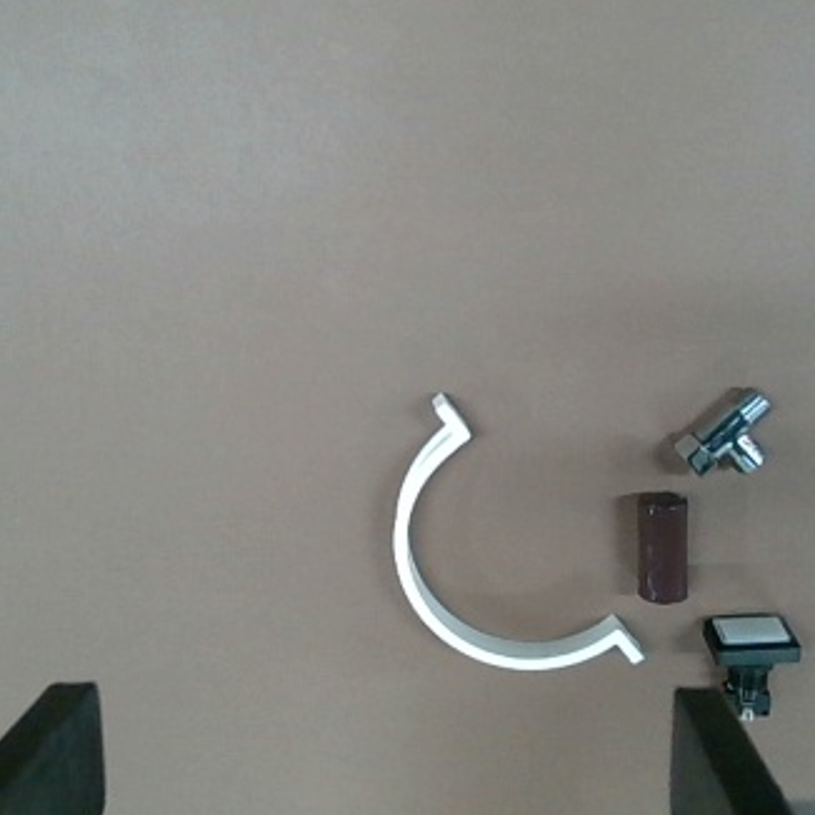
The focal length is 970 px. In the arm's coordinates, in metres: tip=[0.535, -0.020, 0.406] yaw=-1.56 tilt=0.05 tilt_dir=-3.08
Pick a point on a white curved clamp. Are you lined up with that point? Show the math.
White curved clamp: at (508, 653)
Going straight down, the gripper lands at: (429, 384)
Error right in the image: about 0.045 m
Error up in the image: about -0.163 m
Image right, in the arm's axes = (cos(yaw), sin(yaw)) = (cos(-1.56), sin(-1.56)) = (0.011, -1.000)
Image up, in the arm's axes = (-sin(yaw), cos(yaw)) = (1.000, 0.011)
Move = error right * image right + error up * image up = 0.045 * (0.011, -1.000) + (-0.163) * (1.000, 0.011) = (-0.163, -0.047) m
New position = tip + move = (0.535, -0.020) + (-0.163, -0.047) = (0.372, -0.067) m
Distance to move = sqrt((-0.163)^2 + (-0.047)^2) = 0.170 m
Lined up (within 0.02 m)? 0.170 >= 0.02, so no
